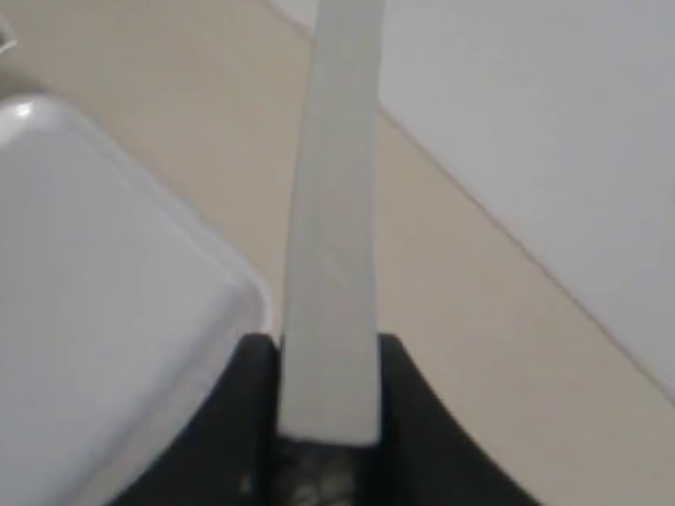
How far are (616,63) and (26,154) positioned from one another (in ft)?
1.094

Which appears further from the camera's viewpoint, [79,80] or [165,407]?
[79,80]

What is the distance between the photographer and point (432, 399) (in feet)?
0.321

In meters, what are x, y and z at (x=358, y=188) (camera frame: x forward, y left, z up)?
(0.107, -0.003, 0.009)

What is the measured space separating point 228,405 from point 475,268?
1.550 ft

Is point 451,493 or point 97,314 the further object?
point 97,314

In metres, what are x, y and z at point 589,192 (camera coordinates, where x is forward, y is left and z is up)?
(0.508, -0.161, 0.039)

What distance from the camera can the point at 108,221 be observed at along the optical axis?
44.3 cm

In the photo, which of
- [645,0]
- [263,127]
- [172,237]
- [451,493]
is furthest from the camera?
[263,127]

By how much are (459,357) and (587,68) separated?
0.197 meters

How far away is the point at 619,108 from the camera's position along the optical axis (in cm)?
45.6

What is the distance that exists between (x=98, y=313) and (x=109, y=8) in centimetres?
21.7

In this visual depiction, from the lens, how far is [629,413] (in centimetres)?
56.1

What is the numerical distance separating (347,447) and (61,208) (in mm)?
379

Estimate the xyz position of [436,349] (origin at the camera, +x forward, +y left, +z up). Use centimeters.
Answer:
(51.1, -6.3, -6.1)

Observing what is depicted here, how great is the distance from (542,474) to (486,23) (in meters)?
0.280

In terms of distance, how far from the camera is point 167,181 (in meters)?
0.476

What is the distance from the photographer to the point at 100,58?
492 mm

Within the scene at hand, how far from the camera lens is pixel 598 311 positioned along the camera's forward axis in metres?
0.570

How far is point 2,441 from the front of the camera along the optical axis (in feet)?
1.232

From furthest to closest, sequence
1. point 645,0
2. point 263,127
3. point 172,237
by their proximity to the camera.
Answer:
point 263,127 → point 172,237 → point 645,0

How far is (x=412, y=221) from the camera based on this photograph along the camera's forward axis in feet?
1.797

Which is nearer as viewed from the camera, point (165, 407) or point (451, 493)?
point (451, 493)
